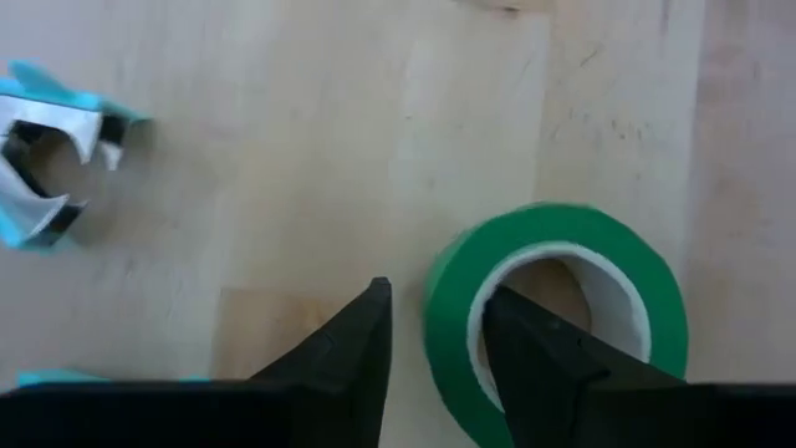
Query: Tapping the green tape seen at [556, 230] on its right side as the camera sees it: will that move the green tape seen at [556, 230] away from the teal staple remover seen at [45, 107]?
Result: no
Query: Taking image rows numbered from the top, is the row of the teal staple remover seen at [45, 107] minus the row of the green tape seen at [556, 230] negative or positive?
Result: negative
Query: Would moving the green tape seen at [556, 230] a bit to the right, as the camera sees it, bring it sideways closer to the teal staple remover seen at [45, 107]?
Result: no
